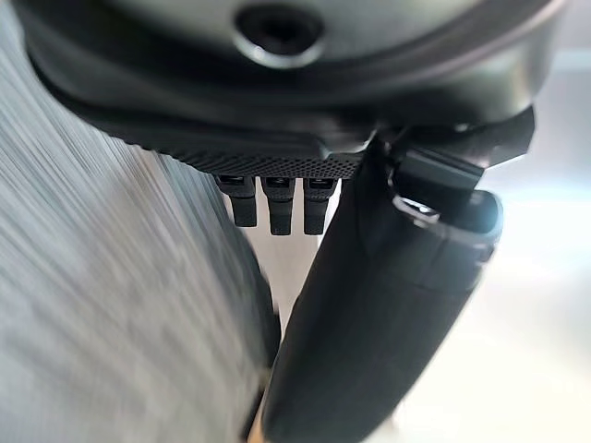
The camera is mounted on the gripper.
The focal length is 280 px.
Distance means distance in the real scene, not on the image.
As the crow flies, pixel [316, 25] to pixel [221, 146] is 4.2 cm.
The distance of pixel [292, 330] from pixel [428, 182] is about 6.0 cm.
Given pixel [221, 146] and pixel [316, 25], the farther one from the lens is pixel [221, 146].
